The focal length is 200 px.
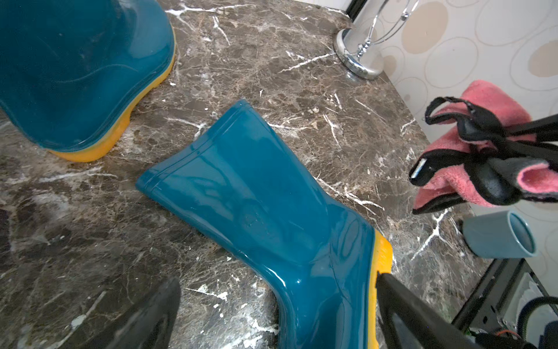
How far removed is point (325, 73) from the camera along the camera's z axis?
0.432m

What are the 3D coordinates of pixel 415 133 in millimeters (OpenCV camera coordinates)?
(342, -93, 479)

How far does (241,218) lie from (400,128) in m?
0.434

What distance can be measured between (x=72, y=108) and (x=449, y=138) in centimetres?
39.0

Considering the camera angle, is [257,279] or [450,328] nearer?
[450,328]

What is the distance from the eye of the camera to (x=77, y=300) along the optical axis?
169 millimetres

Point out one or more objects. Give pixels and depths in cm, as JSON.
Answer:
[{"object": "boot", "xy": [271, 205], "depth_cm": 24.5}]

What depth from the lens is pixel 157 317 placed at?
0.077m

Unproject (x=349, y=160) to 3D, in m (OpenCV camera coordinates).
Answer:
(0.133, -0.024, 0.357)

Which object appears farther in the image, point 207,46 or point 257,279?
point 207,46

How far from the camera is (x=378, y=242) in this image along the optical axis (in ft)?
0.786

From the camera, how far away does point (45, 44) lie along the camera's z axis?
12.5 cm

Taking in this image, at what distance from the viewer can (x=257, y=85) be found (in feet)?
1.127

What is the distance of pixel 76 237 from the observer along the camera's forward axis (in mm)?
183

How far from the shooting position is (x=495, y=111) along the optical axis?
0.212m

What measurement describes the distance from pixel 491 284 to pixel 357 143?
0.359m

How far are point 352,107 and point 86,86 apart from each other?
42.0cm

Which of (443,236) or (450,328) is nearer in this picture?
(450,328)
